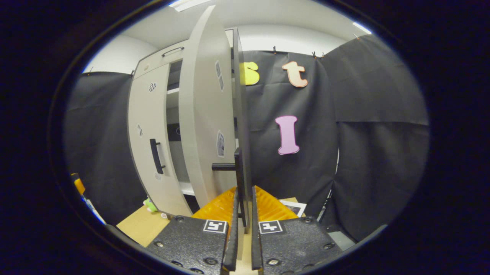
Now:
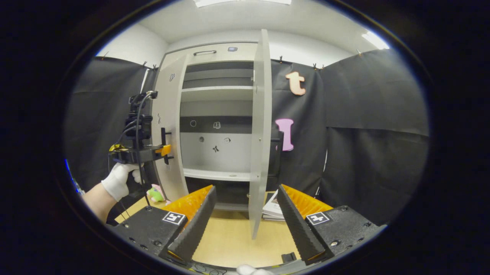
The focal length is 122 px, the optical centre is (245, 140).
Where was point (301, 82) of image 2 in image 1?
[301, 73]
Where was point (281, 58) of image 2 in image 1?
[274, 48]
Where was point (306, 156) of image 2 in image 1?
[315, 157]
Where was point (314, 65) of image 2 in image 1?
[313, 54]
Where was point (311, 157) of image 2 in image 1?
[320, 158]
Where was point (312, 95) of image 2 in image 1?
[316, 87]
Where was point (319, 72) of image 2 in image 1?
[320, 61]
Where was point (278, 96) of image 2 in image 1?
[277, 90]
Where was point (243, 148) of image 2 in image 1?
hidden
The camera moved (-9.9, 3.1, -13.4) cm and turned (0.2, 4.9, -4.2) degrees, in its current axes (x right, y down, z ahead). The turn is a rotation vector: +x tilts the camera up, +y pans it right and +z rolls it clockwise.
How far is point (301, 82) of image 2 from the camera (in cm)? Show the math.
In image 1: (301, 73)
Lens distortion: too large to triangulate
Estimated depth ≈ 99.7 cm
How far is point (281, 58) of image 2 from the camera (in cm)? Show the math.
In image 1: (274, 48)
Lens distortion: too large to triangulate
Estimated depth ≈ 95.3 cm
